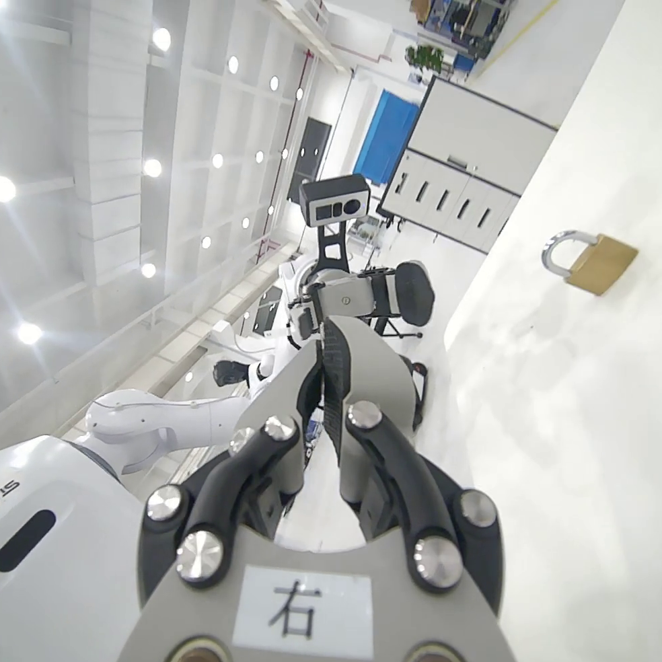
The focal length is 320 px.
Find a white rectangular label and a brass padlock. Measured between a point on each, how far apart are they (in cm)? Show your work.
White rectangular label: at (286, 610), depth ≈ 5.1 cm
Brass padlock: at (607, 258), depth ≈ 24.1 cm
Difference across the image ≈ 25.8 cm
Depth difference = 24.1 − 5.1 = 19.0 cm
Distance = √(difference across the image² + depth difference²) = √(25.8² + 19.0²) = 32.0 cm
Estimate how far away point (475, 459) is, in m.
0.355
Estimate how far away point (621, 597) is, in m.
0.153
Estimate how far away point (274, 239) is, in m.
6.372
